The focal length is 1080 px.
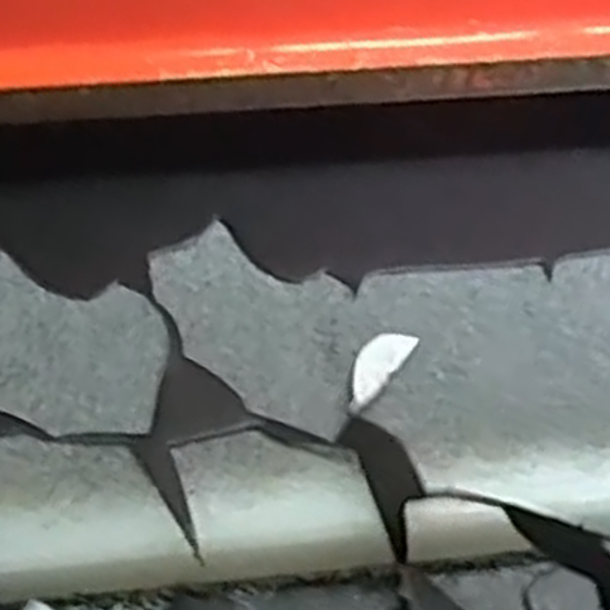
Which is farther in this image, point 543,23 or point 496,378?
point 543,23

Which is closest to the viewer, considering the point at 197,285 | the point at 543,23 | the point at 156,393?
the point at 156,393

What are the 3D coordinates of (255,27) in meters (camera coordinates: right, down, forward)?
(-0.026, -0.146, 0.583)

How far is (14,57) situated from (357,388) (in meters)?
0.250

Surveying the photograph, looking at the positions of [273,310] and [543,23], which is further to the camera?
[543,23]

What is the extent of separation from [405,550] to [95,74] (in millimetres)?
294

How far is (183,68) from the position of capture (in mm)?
583

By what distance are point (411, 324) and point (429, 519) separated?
119mm

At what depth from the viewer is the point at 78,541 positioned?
1.469 feet

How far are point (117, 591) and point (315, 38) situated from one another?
30.9 cm

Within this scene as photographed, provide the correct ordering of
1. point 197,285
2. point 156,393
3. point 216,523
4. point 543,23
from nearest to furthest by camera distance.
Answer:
point 216,523, point 156,393, point 197,285, point 543,23

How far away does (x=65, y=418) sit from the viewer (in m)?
0.492

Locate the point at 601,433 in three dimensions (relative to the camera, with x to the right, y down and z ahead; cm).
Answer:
(13.7, 6.0, 50.5)

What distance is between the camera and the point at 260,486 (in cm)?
46.9

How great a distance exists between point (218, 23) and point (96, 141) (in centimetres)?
9.9

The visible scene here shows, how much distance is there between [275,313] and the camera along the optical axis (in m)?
0.548

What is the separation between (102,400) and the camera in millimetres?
502

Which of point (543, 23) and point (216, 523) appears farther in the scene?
point (543, 23)

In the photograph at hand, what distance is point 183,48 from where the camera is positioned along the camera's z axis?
0.580m

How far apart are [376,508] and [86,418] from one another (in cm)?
13.9

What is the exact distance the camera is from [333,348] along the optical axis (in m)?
0.536

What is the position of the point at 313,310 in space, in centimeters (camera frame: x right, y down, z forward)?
(0.4, 0.3, 55.3)

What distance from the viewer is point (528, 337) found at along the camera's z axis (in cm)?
54.8
